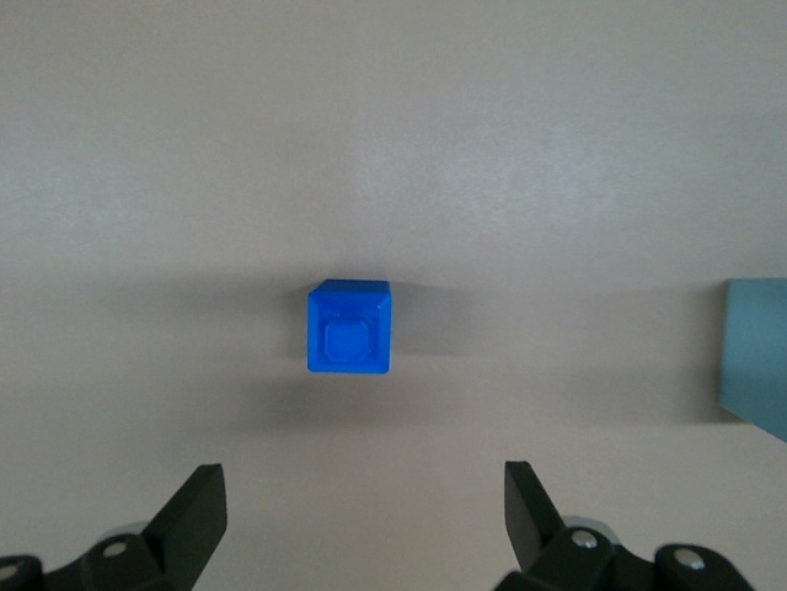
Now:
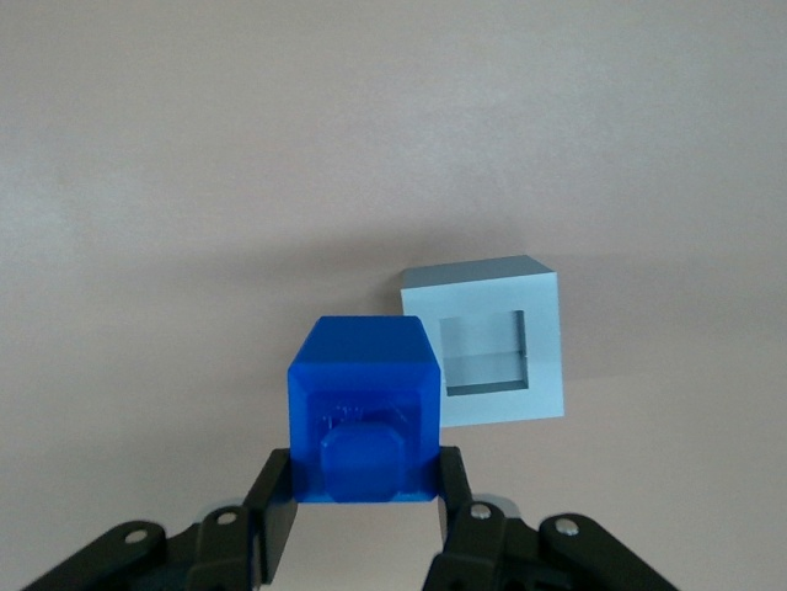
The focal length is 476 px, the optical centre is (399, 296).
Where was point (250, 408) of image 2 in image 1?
[523, 425]
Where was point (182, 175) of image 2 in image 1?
[505, 154]
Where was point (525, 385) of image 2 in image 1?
out of view
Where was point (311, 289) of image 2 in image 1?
[622, 298]
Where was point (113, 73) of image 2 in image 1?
[452, 33]
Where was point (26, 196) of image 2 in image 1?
[319, 155]
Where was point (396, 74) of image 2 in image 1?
[764, 75]
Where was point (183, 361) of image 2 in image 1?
[458, 364]
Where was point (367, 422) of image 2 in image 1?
moved
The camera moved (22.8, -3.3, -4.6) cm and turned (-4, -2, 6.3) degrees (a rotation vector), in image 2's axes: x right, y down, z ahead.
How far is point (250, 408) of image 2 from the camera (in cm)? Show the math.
Match in image 1: (523, 425)
Lens distortion: small
Corrected for the turn = (523, 425) rotated by (4, 2, -6.3) degrees = (550, 376)
Disparity in x = 550 - 250 = 300 px
Pixels from centre = 550 - 399 = 151 px
Depth = (focal length · move right - pixels from centre · move ahead) / disparity = (476 · 22.8 - 151 · (-4.6)) / 300 = (10852.8 - (-694.6)) / 300 = 11547.4 / 300 = 38.5 cm
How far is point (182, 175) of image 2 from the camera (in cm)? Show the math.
Match in image 1: (505, 154)
Lens distortion: small
Corrected for the turn = (505, 154) rotated by (4, 2, -6.3) degrees = (507, 104)
Disparity in x = 507 - 182 = 325 px
Pixels from centre = 507 - 399 = 108 px
Depth = (focal length · move right - pixels from centre · move ahead) / disparity = (476 · 22.8 - 108 · (-4.6)) / 325 = (10852.8 - (-496.8)) / 325 = 11349.6 / 325 = 34.9 cm
